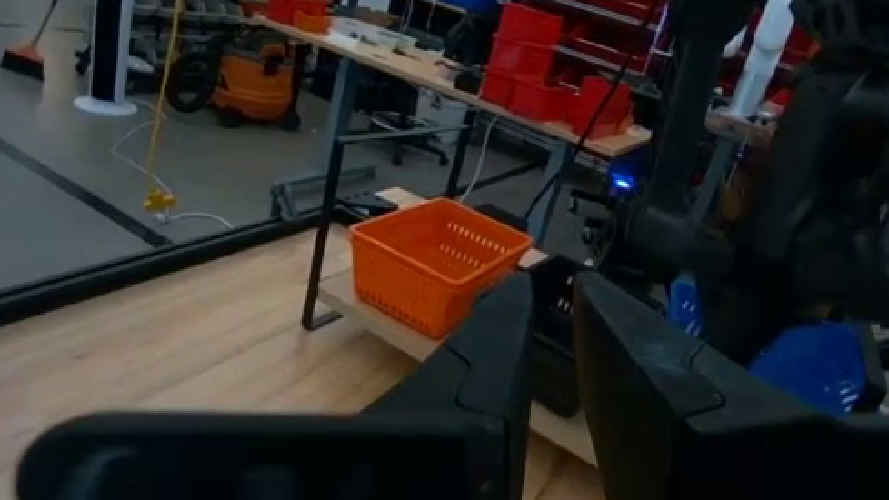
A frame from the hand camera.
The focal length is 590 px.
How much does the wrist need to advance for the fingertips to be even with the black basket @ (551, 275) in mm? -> 393
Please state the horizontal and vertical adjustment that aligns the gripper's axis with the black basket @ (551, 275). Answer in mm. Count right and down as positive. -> [31, 197]
